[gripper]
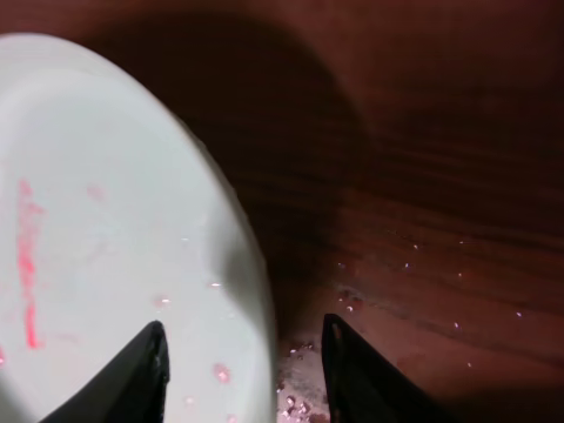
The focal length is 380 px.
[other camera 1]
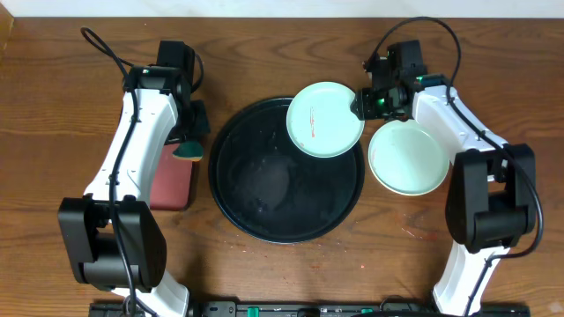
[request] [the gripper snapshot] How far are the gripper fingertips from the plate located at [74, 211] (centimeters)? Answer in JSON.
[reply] {"answer_cm": 10.0}
